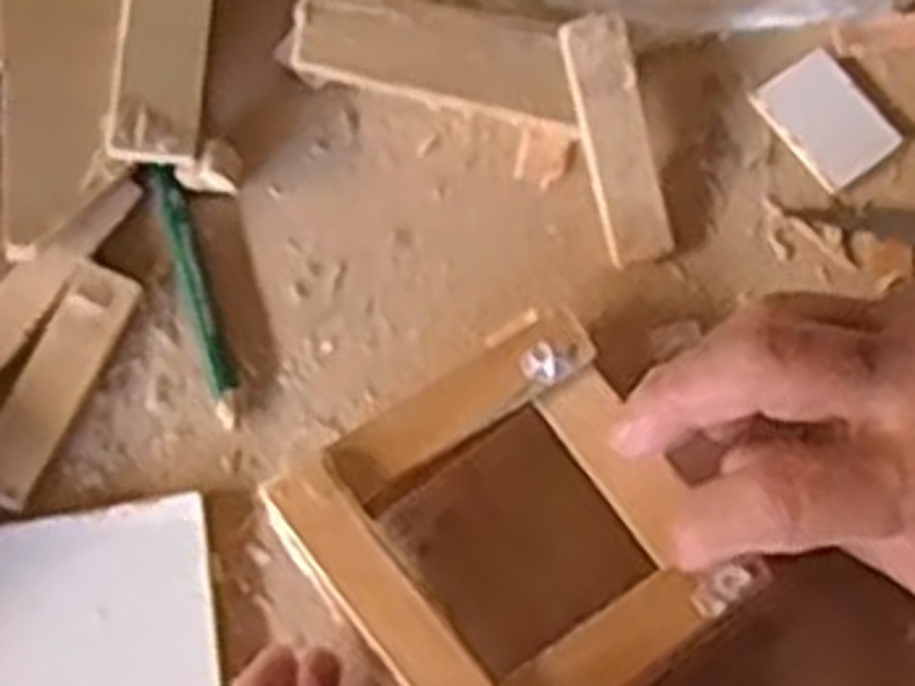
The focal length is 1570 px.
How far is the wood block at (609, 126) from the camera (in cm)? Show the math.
Endpoints: (588, 16), (643, 264)
Physical size ≈ 7.3 cm
Apparent size = √((643 − 588)² + (264 − 16)²) = 254 px
Depth = focal length × physical size / apparent size = 1570 × 7.3 / 254 = 45.1 cm
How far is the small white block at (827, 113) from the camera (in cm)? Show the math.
Endpoints: (780, 71), (871, 173)
Physical size ≈ 4.0 cm
Apparent size = √((871 − 780)² + (173 − 71)²) = 137 px
Depth = focal length × physical size / apparent size = 1570 × 4.0 / 137 = 45.8 cm
